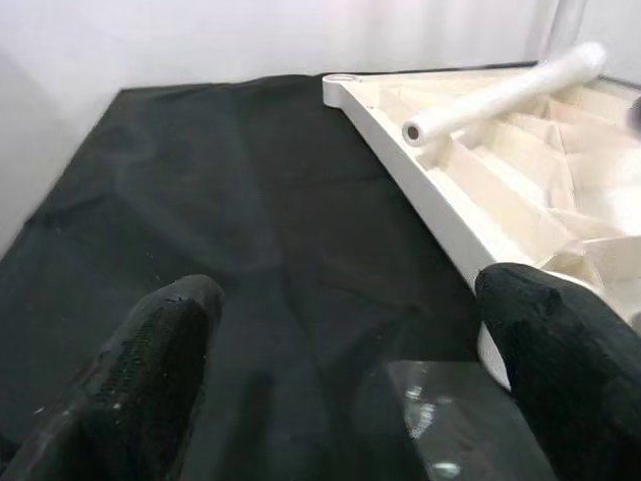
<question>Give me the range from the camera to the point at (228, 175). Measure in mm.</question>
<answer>It's about 395 mm away.</answer>
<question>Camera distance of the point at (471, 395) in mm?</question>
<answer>198 mm or so.</answer>
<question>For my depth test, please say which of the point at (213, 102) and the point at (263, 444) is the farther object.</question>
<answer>The point at (213, 102), it's more distant.</answer>
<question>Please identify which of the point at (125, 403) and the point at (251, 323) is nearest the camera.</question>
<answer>The point at (125, 403), I think.</answer>
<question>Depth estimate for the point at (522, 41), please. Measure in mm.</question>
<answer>Roughly 795 mm from the viewpoint.</answer>
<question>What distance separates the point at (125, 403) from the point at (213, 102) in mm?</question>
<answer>Around 595 mm.</answer>
